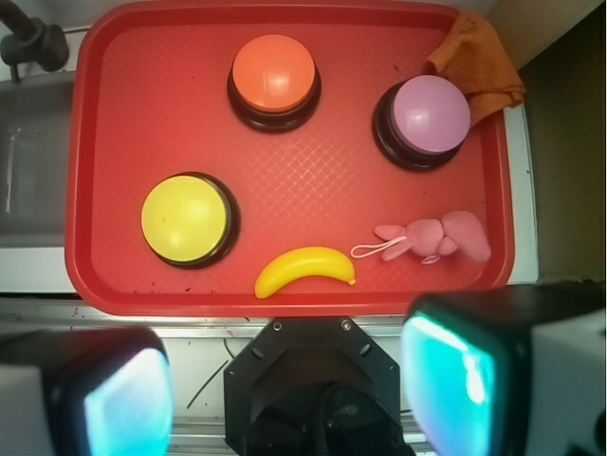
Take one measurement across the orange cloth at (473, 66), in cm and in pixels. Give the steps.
True span ≈ 8.3 cm
Opposite edges: (446, 35), (509, 106)
Span in the image = √((509 − 446)² + (106 − 35)²) = 95 px
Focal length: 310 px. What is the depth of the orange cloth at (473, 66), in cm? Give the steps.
Depth = focal length × true span ÷ span in the image = 310 × 8.3 ÷ 95 = 27.1 cm
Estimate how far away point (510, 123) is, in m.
0.308
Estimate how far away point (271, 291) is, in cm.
27.3
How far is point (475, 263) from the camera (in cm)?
29.2
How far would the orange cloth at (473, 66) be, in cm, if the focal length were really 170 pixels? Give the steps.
Depth = focal length × true span ÷ span in the image = 170 × 8.3 ÷ 95 = 14.9 cm
